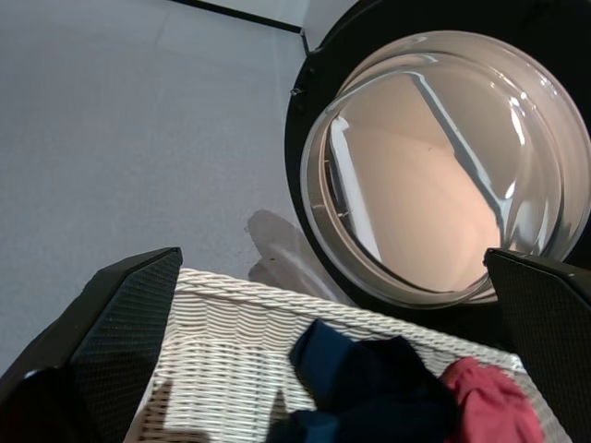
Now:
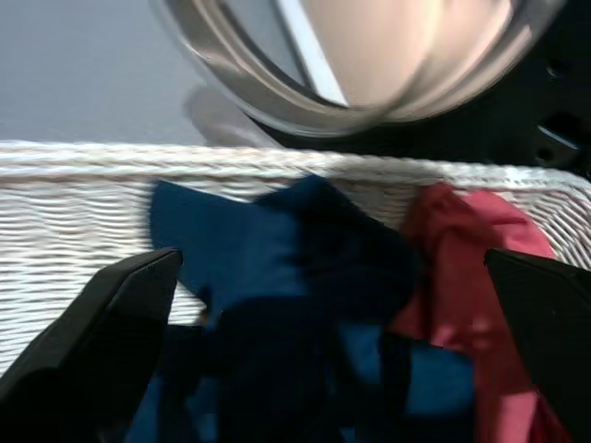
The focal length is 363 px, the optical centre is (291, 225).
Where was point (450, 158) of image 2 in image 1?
[478, 340]
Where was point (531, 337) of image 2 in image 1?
on the gripper
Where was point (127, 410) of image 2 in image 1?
on the gripper
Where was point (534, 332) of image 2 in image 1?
on the gripper
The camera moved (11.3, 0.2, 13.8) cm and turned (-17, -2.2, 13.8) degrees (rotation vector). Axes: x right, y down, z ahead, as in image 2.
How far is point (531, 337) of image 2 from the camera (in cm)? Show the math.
In image 1: it moves with the camera, so can't triangulate
Depth ≈ 8.8 cm
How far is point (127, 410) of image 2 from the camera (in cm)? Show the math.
In image 1: it moves with the camera, so can't triangulate
Depth ≈ 7.8 cm
